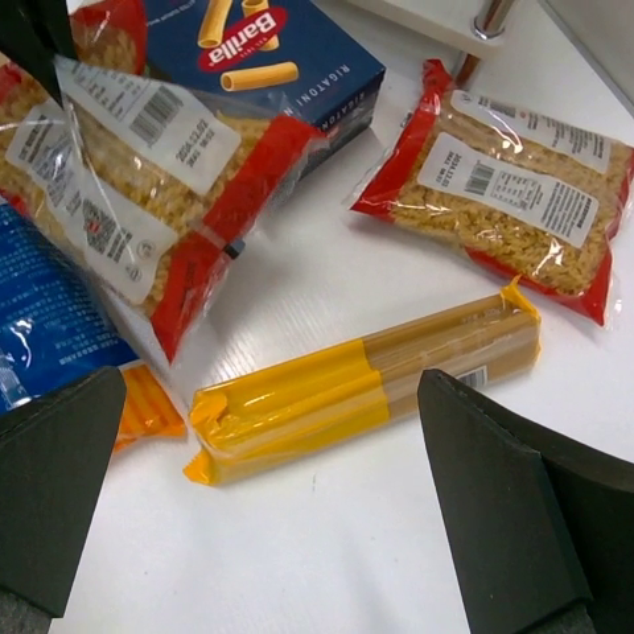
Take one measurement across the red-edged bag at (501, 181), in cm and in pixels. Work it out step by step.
Actual span ≈ 19.4 cm
Opposite edges: (402, 135), (615, 235)
Span in pixels = √((615 − 402)² + (235 − 135)²) = 235 px
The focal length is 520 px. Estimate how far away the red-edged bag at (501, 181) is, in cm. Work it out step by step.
Distance from the camera = focal length × actual span ÷ span in pixels = 520 × 19.4 ÷ 235 = 42.9 cm
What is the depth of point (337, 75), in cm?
40.8
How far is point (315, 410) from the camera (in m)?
0.362
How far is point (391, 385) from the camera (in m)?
0.372
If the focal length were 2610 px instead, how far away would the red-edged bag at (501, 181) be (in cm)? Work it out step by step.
Distance from the camera = focal length × actual span ÷ span in pixels = 2610 × 19.4 ÷ 235 = 215.5 cm
